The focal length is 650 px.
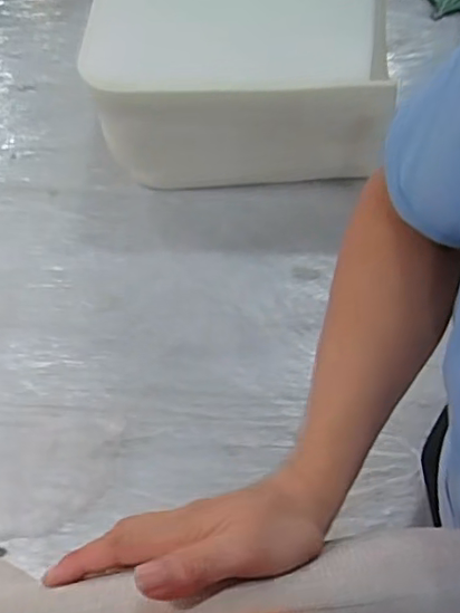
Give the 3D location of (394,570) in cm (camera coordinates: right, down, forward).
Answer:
(9.4, 15.0, 37.2)

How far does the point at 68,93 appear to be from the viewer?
3.783 feet

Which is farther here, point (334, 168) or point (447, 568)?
point (334, 168)

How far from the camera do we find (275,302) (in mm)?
946

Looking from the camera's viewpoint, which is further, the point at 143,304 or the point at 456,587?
the point at 143,304

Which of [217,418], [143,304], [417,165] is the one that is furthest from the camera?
[143,304]

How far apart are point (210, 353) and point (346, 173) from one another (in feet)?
1.129

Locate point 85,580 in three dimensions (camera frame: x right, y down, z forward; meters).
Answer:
(-0.089, 0.169, 0.401)

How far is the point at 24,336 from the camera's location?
0.953m

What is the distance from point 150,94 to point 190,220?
22.1 cm

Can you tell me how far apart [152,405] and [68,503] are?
0.163m

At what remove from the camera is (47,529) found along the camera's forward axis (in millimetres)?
826

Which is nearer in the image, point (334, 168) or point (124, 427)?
point (124, 427)

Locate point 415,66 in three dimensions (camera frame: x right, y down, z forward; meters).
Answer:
(0.317, -0.409, 1.094)

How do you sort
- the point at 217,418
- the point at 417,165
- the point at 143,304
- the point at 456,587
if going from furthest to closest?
the point at 143,304 > the point at 217,418 > the point at 417,165 > the point at 456,587

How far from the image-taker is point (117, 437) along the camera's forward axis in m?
0.868

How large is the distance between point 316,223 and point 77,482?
1.660 feet

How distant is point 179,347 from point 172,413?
9.9 cm

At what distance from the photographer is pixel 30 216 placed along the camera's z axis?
1057mm

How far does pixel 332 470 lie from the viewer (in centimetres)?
41.2

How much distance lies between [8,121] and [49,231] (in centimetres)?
25.8

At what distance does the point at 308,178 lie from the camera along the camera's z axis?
39.41 inches

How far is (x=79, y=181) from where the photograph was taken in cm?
107.0
